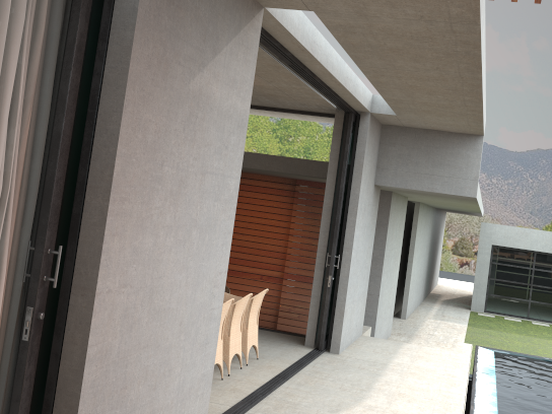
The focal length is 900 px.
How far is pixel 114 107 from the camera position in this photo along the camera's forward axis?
416 cm

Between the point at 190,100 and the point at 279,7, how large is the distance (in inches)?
59.4

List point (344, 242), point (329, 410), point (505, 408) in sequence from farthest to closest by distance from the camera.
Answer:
point (344, 242), point (505, 408), point (329, 410)

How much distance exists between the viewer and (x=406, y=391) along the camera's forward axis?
10.4 metres

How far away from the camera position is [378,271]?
640 inches

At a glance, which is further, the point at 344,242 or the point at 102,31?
the point at 344,242

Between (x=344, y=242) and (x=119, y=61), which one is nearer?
(x=119, y=61)

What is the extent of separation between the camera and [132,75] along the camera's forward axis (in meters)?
4.19

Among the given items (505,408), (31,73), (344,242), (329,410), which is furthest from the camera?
(344,242)

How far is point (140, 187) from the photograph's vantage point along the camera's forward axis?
4499 mm

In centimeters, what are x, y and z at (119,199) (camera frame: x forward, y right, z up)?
(426, -75, 4)

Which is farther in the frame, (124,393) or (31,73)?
(124,393)

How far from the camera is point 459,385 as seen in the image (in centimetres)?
1125

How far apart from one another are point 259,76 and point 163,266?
5332 mm

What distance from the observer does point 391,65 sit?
806 centimetres

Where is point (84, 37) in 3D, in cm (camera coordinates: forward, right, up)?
(410, -89, 79)

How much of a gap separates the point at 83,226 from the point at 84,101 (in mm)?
598

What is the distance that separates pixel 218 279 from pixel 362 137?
6.44 m

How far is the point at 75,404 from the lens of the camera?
417 cm

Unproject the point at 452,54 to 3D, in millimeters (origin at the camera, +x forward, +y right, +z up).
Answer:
(7132, 1404, 1220)

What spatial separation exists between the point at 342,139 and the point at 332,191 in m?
0.74

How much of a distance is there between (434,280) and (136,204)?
31816 mm

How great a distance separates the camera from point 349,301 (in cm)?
1256
